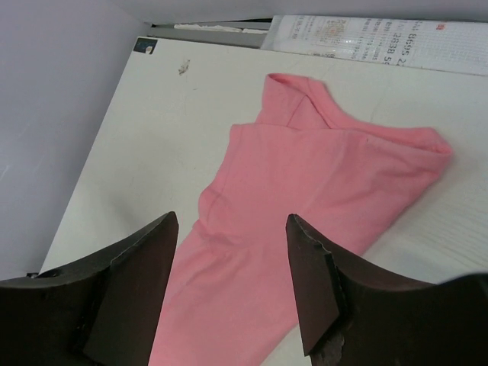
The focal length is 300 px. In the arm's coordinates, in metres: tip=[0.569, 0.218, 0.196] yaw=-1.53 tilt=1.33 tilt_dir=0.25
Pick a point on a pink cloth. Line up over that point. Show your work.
Pink cloth: at (322, 165)
Spot straight below the gripper: (355, 258)
Gap right in the picture ≈ -0.019 m
Gap up in the picture ≈ 0.096 m
Picture right, in the arm's axes = (cos(yaw), sin(yaw)) = (cos(-1.53), sin(-1.53)) = (0.041, -0.999)
Picture up, in the arm's axes = (-sin(yaw), cos(yaw)) = (0.999, 0.041)
Move = gap right * picture right + gap up * picture up = -0.019 * (0.041, -0.999) + 0.096 * (0.999, 0.041) = (0.095, 0.023) m
Target = tip + move = (0.569, 0.218) + (0.095, 0.023) = (0.664, 0.241) m
Length of the move = sqrt(0.095^2 + 0.023^2) = 0.098 m
Already lined up (within 0.02 m)? 0.098 >= 0.02, so no
